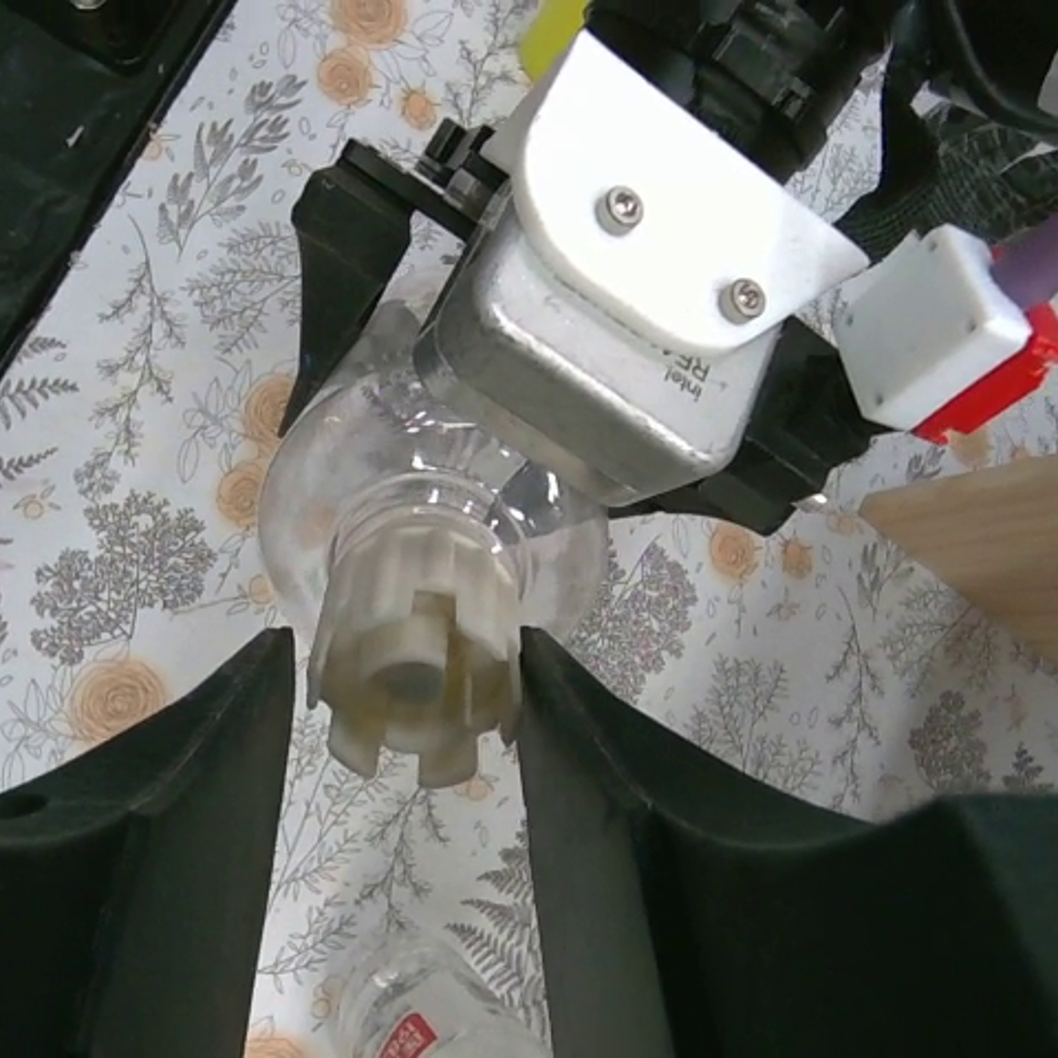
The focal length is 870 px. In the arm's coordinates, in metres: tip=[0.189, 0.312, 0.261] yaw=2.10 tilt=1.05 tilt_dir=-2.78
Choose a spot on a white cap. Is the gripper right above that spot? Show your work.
White cap: pixel (413, 671)
Where the gripper would land: (402, 650)
Gap right in the image ≈ -0.006 m
Gap up in the image ≈ -0.004 m
Image right, in the arm's axes = (cos(yaw), sin(yaw)) = (cos(2.10), sin(2.10)) = (-0.505, 0.863)
Image up, in the arm's axes = (-sin(yaw), cos(yaw)) = (-0.863, -0.505)
Move = gap right × image right + gap up × image up = -0.006 × (-0.505, 0.863) + (-0.004) × (-0.863, -0.505) = (0.006, -0.003) m
Goal = tip + move = (0.189, 0.312) + (0.006, -0.003) = (0.195, 0.309) m
Distance to move = √(0.006² + (-0.003)²) = 0.007 m
Lined up (within 0.02 m)? 0.007 < 0.02, so yes
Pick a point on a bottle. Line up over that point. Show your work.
Bottle: pixel (417, 541)
Where the gripper would land: (402, 650)
Gap right in the image ≈ -0.003 m
Gap up in the image ≈ 0.017 m
Image right, in the arm's axes = (cos(yaw), sin(yaw)) = (cos(2.10), sin(2.10)) = (-0.505, 0.863)
Image up, in the arm's axes = (-sin(yaw), cos(yaw)) = (-0.863, -0.505)
Move = gap right × image right + gap up × image up = -0.003 × (-0.505, 0.863) + 0.017 × (-0.863, -0.505) = (-0.013, -0.011) m
Goal = tip + move = (0.189, 0.312) + (-0.013, -0.011) = (0.176, 0.301) m
Distance to move = √((-0.013)² + (-0.011)²) = 0.017 m
Lined up already (within 0.02 m)? 0.017 < 0.02, so yes
